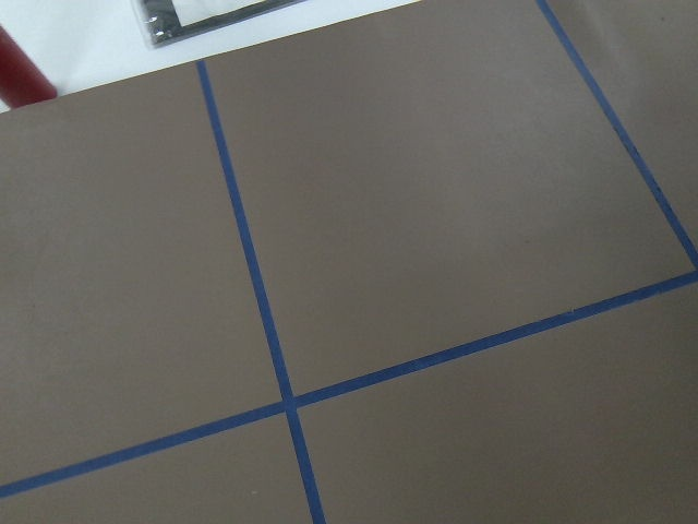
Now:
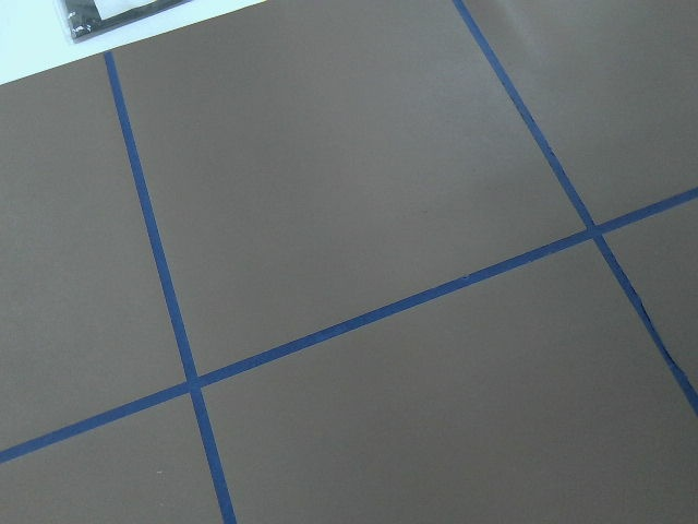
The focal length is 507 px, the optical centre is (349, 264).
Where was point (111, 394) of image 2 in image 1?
[205, 409]
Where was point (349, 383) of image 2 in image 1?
[450, 414]
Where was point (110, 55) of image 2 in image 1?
[203, 64]
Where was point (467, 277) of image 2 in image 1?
[572, 312]
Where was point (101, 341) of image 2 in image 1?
[196, 353]
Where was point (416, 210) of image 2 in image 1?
[518, 238]
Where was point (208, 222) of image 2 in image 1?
[305, 238]
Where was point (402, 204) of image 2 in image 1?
[504, 232]
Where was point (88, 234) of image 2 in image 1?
[184, 243]
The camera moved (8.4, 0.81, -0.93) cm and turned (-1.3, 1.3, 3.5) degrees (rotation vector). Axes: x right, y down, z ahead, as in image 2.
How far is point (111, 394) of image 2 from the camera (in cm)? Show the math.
Match in image 1: (205, 409)
Lens distortion: small
Without the rotation = (205, 409) rotated by (1.3, -1.3, -3.5) degrees = (202, 406)
Shift in x = 202 − 111 = 91 px
Pixels from centre = 202 − 349 = -147 px
Depth = (focal length × move right − pixels from centre × move ahead) / shift = (507 × 8.4 − (-147) × (-0.93)) / 91 = (4258.8 − 136.71) / 91 = 4122.09 / 91 = 45.3 cm
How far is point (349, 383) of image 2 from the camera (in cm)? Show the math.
Match in image 1: (450, 414)
Lens distortion: small
Without the rotation = (450, 414) rotated by (1.3, -1.3, -3.5) degrees = (446, 395)
Shift in x = 446 − 349 = 97 px
Pixels from centre = 446 − 349 = 97 px
Depth = (focal length × move right − pixels from centre × move ahead) / shift = (507 × 8.4 − 97 × (-0.93)) / 97 = (4258.8 − (-90.21)) / 97 = 4349.01 / 97 = 44.8 cm
